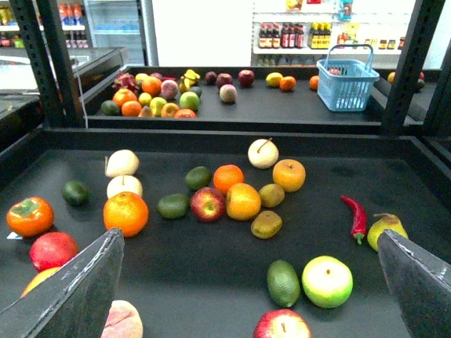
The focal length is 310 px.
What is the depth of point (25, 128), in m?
0.958
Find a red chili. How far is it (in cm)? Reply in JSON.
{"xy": [358, 232], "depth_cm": 65.8}
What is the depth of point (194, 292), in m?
0.560
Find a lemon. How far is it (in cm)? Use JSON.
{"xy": [274, 79], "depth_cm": 169.5}
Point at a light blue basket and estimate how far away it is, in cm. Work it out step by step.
Location: (345, 92)
Edge pixels: (319, 79), (379, 77)
Apparent size = sqrt((379 - 319)**2 + (79 - 77)**2) = 60 px
True size ~ 25.9 cm
Distance from the camera = focal length * true size / apparent size = 310 * 25.9 / 60 = 133.8 cm
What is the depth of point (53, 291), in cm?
6.9
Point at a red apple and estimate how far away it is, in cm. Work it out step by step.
Location: (282, 332)
Edge pixels: (254, 331), (310, 331)
Apparent size = 310 - 254 = 56 px
True size ~ 7.7 cm
Distance from the camera = focal length * true size / apparent size = 310 * 7.7 / 56 = 42.6 cm
